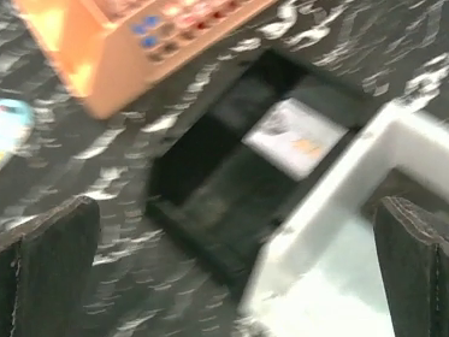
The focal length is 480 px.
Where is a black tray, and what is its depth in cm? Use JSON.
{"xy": [219, 194], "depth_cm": 41.8}
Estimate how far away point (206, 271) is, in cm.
39.1
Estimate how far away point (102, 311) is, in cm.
39.1
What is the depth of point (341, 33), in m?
0.49
